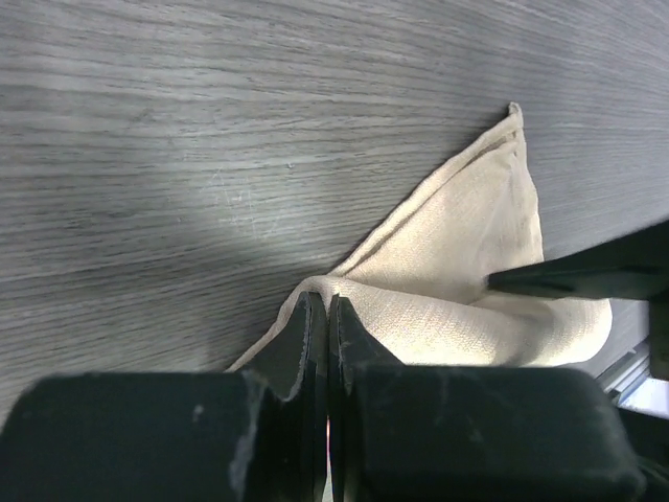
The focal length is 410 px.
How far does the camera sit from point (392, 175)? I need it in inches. Roughly 6.8 inches
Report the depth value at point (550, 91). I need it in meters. Roughly 0.229 meters
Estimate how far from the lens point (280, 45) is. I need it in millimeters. Roughly 125 millimeters
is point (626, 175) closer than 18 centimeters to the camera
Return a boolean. False
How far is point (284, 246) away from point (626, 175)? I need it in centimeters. Roughly 33.4 centimeters
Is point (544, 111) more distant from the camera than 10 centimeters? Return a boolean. True
